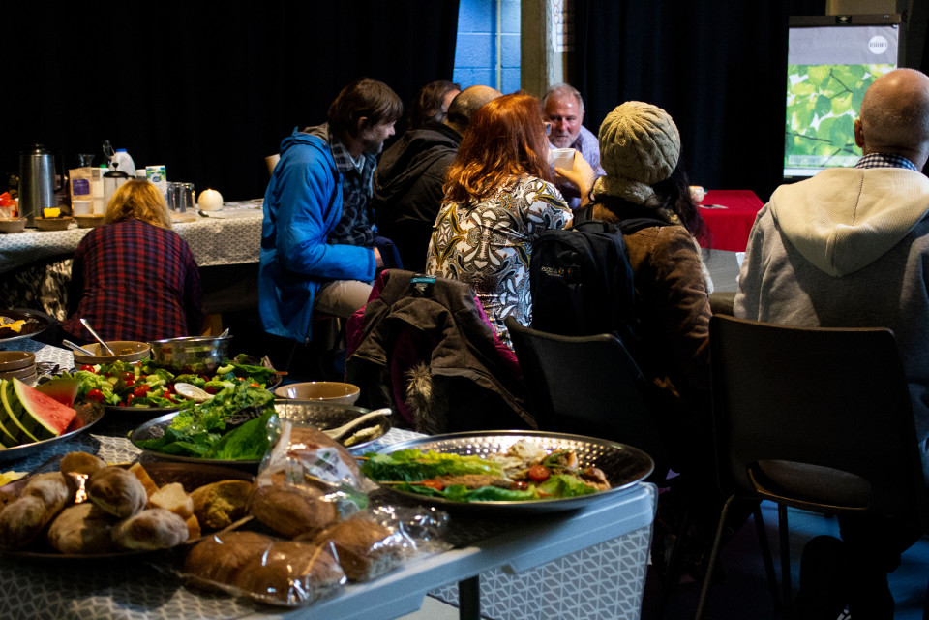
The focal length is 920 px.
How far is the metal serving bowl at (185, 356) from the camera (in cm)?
172.9
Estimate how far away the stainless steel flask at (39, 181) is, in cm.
381.8
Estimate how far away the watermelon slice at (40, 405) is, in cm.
140.1
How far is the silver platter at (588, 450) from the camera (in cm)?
121.4
